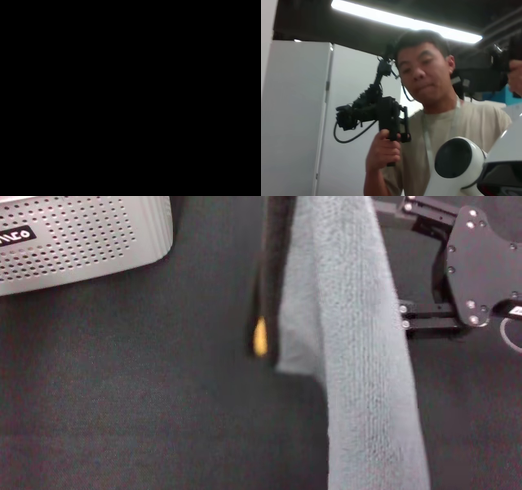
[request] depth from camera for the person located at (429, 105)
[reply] Approx. 0.93 meters
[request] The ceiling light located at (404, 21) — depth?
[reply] Approx. 4.12 meters
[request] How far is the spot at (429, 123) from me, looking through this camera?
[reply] Approx. 0.92 meters
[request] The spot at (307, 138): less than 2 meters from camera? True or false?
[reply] True
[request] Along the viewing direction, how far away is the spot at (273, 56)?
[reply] Approx. 1.43 meters
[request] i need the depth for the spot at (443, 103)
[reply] Approx. 0.92 meters
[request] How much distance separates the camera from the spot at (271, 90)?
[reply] Approx. 1.37 meters
